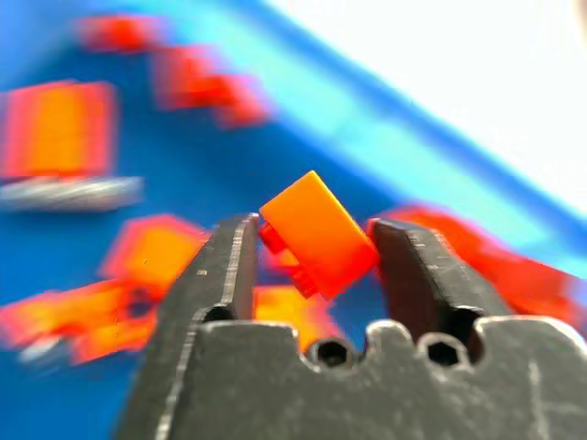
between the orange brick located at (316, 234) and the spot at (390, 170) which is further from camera The spot at (390, 170)
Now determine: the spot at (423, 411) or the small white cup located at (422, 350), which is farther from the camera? No small white cup in this image
